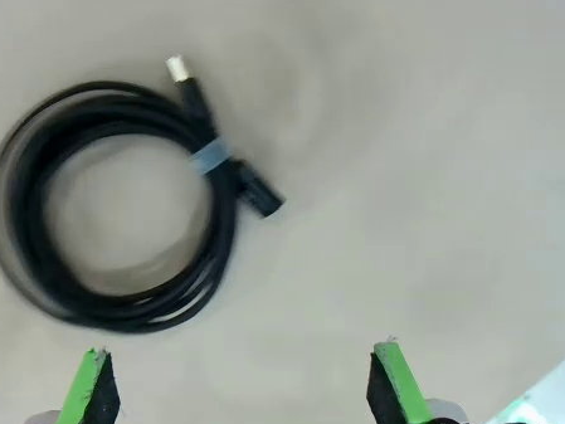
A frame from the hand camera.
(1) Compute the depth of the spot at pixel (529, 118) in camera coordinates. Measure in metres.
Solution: 0.301 m
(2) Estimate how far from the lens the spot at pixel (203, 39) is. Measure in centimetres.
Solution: 22.0 cm
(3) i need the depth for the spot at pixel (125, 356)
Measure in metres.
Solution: 0.242 m
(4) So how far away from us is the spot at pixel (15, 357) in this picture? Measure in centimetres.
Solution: 22.0 cm
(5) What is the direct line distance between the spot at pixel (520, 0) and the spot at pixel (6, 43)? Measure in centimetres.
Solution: 33.0 cm
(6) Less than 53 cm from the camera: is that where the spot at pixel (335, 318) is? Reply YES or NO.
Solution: YES
